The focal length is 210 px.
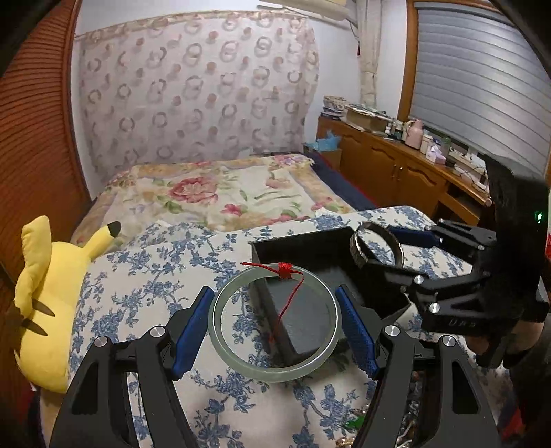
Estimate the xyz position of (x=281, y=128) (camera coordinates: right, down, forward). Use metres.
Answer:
(0.061, -1.078, 1.953)

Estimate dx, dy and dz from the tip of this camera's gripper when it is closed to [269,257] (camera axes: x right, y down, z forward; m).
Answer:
(-0.006, -0.009, 0.109)

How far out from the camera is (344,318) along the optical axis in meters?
0.098

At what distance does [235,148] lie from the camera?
1957 mm

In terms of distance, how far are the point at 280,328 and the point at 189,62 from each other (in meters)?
2.052

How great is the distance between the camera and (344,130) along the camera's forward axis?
173.3 cm

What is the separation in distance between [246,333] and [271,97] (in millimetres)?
2086

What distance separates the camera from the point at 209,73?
1399mm

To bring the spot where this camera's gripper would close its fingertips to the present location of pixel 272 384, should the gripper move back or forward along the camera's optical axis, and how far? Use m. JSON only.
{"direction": "forward", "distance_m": 0.030}

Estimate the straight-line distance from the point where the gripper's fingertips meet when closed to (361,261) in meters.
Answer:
0.078

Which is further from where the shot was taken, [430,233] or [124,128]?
[124,128]

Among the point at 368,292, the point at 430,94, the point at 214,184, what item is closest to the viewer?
the point at 368,292

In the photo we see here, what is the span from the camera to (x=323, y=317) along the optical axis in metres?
0.218

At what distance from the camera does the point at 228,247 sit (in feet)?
0.973

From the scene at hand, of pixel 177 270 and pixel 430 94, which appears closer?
pixel 177 270

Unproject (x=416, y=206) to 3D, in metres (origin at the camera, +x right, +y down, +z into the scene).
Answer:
(0.980, -0.195, 1.224)

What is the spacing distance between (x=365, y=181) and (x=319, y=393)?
175.7cm

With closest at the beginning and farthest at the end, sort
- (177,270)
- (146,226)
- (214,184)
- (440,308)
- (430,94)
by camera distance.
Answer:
(440,308)
(177,270)
(146,226)
(214,184)
(430,94)

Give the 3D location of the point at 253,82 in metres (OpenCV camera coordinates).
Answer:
(-0.196, -1.410, 1.590)

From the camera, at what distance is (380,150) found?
141.6 centimetres

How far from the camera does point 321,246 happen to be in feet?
0.843

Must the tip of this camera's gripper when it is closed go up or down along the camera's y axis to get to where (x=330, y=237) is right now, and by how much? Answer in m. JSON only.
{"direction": "up", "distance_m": 0.031}

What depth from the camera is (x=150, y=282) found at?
0.236 m

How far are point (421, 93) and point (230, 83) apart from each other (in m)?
1.739

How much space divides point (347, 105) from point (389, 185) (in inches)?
32.97

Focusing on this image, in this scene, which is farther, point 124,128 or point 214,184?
point 124,128

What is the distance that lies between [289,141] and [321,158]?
0.768m
